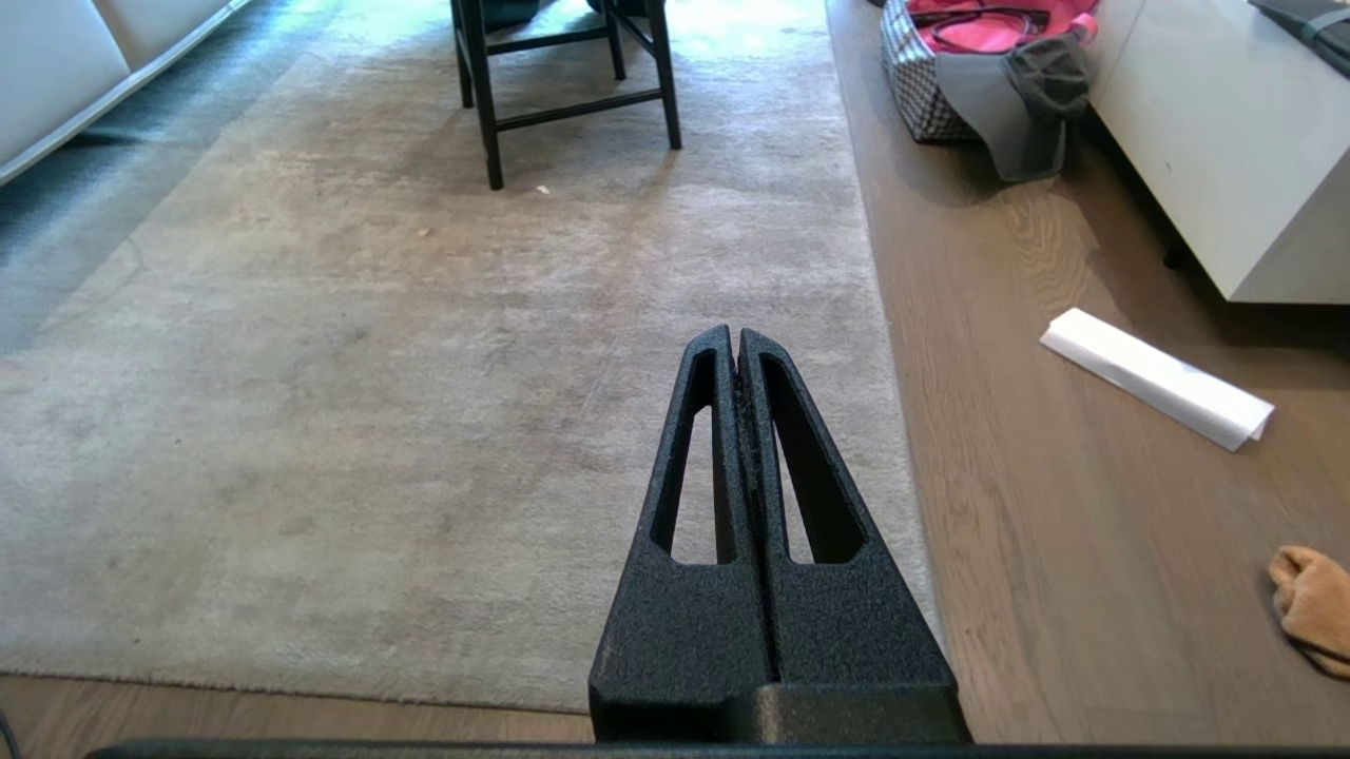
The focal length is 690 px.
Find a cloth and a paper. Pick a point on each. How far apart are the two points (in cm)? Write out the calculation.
Cloth: at (1310, 578), depth ≈ 76.8 cm
Paper: at (1188, 393), depth ≈ 96.7 cm
Offset across the image ≈ 20.8 cm
Depth offset = 96.7 - 76.8 = 19.9 cm
Straight-line distance = √(offset across the image² + depth offset²) = √(20.8² + 19.9²) = 28.8 cm
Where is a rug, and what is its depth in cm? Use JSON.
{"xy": [340, 346], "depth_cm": 110.4}
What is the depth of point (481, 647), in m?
0.788
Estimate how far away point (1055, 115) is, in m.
1.267
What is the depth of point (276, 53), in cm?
182.6
